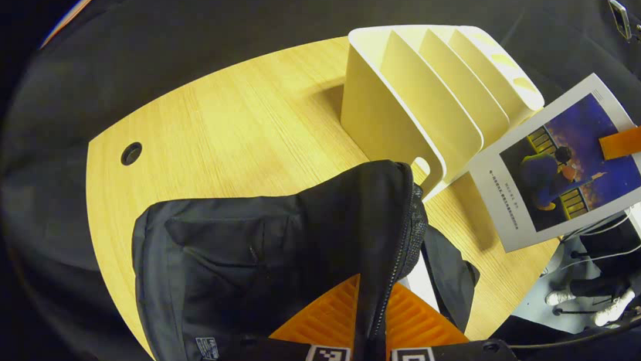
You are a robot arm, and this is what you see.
Q1. Work out whether the point at (315,21) or the point at (369,34) is the more distant one. Format: JSON
A1. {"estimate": "point at (315,21)"}

Q2. Work out whether the point at (378,151) or the point at (542,310) is the more distant one. Format: JSON
A2. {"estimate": "point at (542,310)"}

Q3. Work out whether the point at (175,230) or the point at (223,165) is the more distant one. Format: JSON
A3. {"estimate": "point at (223,165)"}

Q4. camera to the point at (479,352) distance pls
I need it in inches. Roughly is fine. Format: JSON
A4. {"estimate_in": 2}

Q5. Estimate the true distance between the point at (479,352) and the point at (369,34). I need it in inches. Roughly is fine. Format: JSON
A5. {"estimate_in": 15}

Q6. Can you measure the point at (542,310) to the point at (315,21)? I need it in inches. Roughly is fine. Format: JSON
A6. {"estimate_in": 80}

Q7. How far off is the point at (378,151) from the point at (175,230)? I need it in inches. Roughly is fine. Format: JSON
A7. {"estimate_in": 13}

